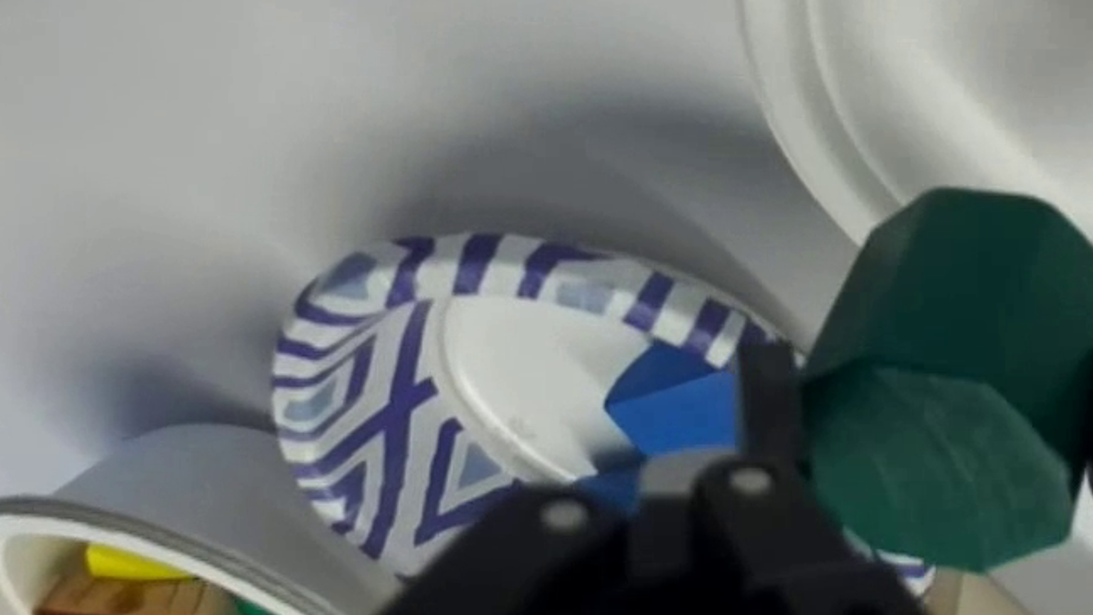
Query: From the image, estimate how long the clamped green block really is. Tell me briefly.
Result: I make the clamped green block about 2.1 inches.
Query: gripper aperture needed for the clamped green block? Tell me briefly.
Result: 1.4 inches or so.
